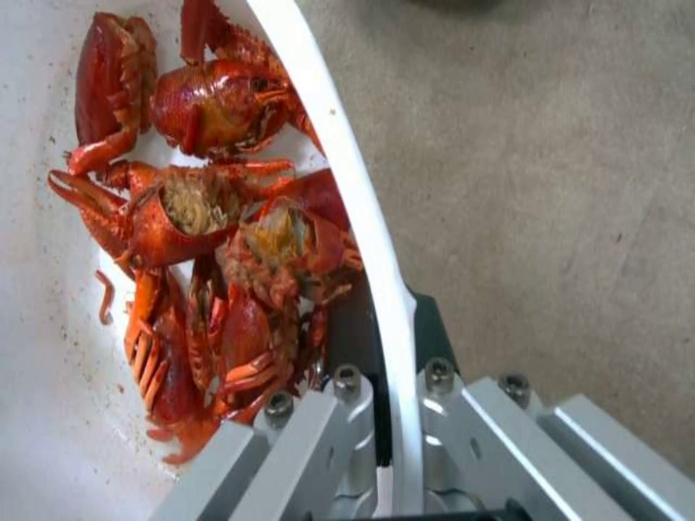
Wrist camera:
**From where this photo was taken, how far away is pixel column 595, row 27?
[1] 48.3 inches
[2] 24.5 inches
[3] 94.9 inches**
[2]

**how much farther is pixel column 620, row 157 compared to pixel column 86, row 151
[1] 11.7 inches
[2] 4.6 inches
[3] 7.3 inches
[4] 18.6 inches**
[4]

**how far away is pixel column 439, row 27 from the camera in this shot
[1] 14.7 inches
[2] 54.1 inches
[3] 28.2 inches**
[3]

